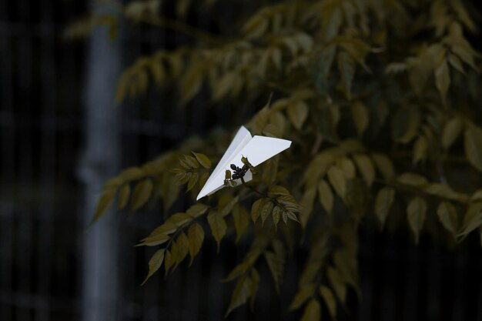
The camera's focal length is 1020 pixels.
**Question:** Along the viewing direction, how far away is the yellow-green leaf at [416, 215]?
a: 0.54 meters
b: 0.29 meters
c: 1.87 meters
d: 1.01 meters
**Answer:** c

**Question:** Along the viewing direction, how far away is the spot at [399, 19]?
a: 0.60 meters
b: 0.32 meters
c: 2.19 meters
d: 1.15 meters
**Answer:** c

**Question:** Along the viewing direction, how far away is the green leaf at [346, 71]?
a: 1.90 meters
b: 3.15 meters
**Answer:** a

